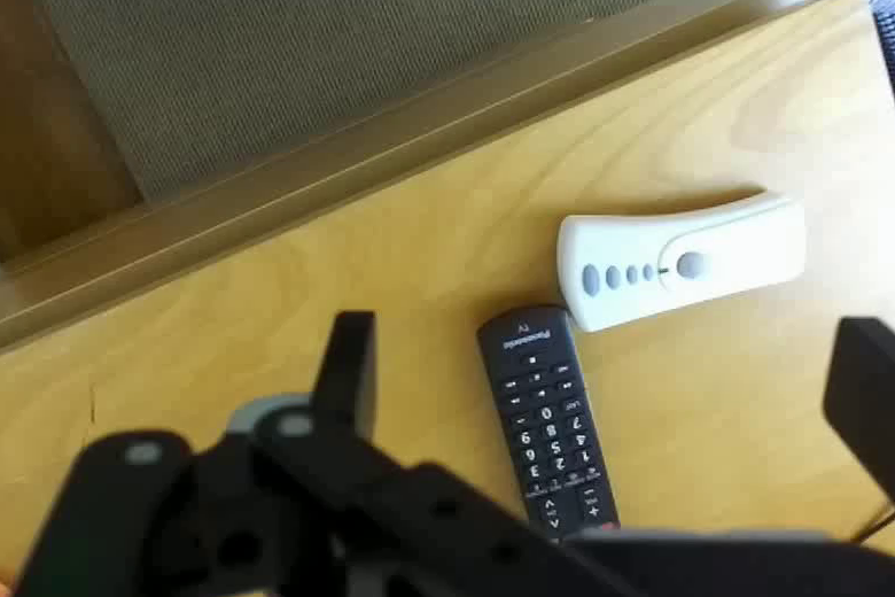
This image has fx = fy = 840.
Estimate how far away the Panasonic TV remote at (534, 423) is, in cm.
46.2
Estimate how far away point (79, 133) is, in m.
1.188
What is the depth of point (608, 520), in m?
0.482
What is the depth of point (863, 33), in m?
0.454
